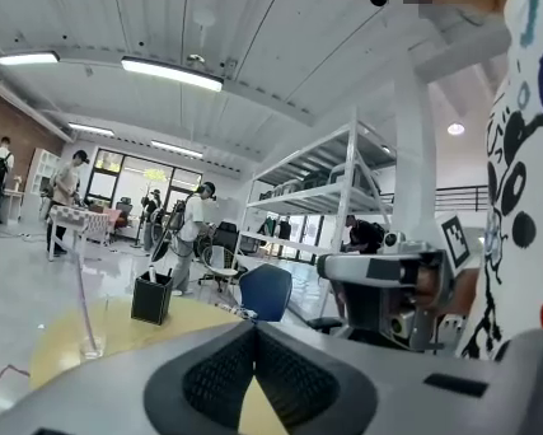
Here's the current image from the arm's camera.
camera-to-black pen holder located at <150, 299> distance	0.43 metres.
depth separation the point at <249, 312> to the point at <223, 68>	0.71 metres.
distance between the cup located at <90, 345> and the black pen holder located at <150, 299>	0.20 metres.
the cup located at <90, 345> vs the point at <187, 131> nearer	The cup located at <90, 345>.
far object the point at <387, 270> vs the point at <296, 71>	The point at <296, 71>.
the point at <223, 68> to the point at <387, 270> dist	2.80 metres.
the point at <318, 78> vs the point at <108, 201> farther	The point at <108, 201>.
